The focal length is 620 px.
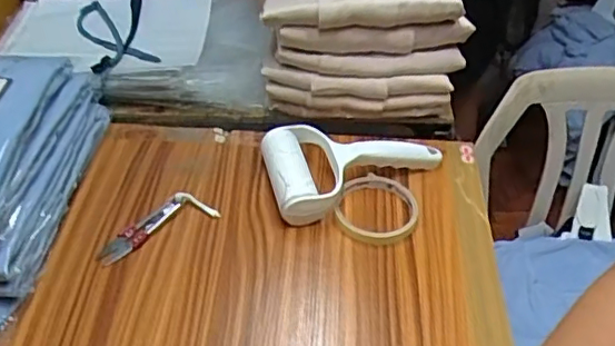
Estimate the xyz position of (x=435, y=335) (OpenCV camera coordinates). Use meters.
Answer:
(0.110, 0.139, 0.534)

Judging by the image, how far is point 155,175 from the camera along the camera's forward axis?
67.3 centimetres

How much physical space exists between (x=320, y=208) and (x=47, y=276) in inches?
10.39

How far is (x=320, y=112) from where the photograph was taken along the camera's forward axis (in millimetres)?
718

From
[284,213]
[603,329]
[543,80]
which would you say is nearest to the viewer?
[603,329]

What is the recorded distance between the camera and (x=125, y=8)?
907 mm

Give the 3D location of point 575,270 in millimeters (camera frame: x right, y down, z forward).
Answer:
(470, 172, 1092)

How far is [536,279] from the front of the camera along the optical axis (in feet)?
3.555

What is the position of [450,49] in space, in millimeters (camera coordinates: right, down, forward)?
(162, -140, 700)

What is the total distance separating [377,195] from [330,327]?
0.565ft

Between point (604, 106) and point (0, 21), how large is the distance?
3.136 ft

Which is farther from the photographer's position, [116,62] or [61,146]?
[116,62]

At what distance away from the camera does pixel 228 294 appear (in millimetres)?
575

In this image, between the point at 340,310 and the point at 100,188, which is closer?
the point at 340,310

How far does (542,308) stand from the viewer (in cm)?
104.9

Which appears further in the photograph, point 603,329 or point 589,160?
point 589,160

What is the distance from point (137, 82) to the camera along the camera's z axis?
28.92 inches

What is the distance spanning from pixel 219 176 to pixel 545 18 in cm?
172.4

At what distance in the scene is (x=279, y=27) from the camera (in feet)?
2.180

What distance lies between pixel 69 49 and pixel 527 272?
828mm

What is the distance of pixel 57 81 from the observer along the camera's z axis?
2.071 ft

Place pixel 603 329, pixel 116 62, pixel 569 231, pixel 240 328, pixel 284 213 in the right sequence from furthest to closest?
pixel 569 231 > pixel 116 62 > pixel 284 213 > pixel 240 328 > pixel 603 329

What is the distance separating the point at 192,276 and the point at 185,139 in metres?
0.192
